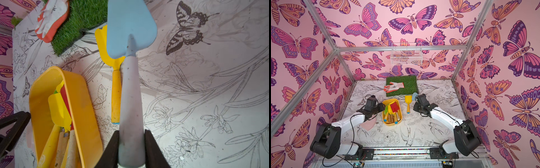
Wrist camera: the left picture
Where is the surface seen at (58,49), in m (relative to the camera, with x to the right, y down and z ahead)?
(-0.233, -0.097, 0.298)

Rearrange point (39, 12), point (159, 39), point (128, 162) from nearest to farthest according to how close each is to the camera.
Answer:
point (128, 162) → point (159, 39) → point (39, 12)

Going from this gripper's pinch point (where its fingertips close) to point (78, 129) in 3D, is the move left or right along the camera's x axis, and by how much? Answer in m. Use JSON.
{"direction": "left", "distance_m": 0.102}

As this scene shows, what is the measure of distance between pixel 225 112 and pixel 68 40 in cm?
38.1

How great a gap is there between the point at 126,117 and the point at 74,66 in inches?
10.78

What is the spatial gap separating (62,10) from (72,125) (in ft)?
0.888

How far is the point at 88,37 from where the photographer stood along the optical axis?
0.866 feet

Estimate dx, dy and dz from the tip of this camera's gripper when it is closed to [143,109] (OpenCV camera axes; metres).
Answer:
(0.023, 0.001, 0.097)

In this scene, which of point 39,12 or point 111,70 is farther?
point 39,12

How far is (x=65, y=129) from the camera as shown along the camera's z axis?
244 millimetres

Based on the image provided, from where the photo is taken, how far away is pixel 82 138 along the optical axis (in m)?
0.178

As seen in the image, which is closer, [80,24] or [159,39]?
[159,39]

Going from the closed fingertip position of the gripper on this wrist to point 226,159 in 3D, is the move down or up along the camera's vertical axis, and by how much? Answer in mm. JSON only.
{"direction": "down", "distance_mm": 55}

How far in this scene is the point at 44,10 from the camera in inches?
11.06

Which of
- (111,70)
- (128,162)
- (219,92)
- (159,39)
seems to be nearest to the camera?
(128,162)

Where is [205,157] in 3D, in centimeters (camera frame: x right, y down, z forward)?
(11.6, 11.0, 14.9)

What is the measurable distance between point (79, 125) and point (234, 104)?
0.260 metres

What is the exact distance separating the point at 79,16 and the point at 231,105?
35.1 cm

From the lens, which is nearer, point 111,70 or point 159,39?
point 159,39

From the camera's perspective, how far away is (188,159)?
0.520 ft

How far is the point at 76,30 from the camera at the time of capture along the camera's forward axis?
250 mm

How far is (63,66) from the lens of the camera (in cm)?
30.7

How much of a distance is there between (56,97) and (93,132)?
0.144 metres

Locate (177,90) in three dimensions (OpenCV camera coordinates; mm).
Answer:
(80, 13, 169)

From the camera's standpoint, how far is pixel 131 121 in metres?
0.079

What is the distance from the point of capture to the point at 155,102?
0.183 metres

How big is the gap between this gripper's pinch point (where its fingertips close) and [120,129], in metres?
0.023
